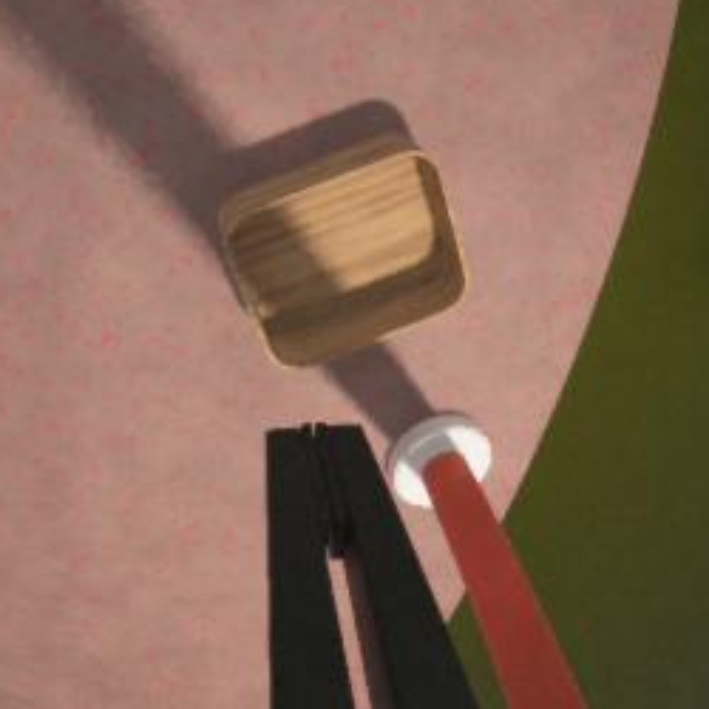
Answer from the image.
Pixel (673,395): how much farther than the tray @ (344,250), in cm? about 152.0cm
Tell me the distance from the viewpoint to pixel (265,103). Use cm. about 41.0cm
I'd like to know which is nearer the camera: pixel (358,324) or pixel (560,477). pixel (358,324)
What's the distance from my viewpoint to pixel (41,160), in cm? about 39.2cm
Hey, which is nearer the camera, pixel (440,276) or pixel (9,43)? pixel (9,43)
